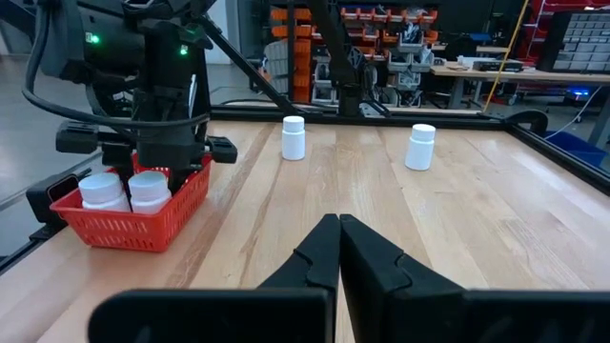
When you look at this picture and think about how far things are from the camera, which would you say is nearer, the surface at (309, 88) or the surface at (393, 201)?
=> the surface at (393, 201)
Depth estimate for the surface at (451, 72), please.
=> 217.7 centimeters
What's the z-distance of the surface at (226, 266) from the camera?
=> 30.9 centimeters
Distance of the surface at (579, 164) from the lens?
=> 51.4 centimeters
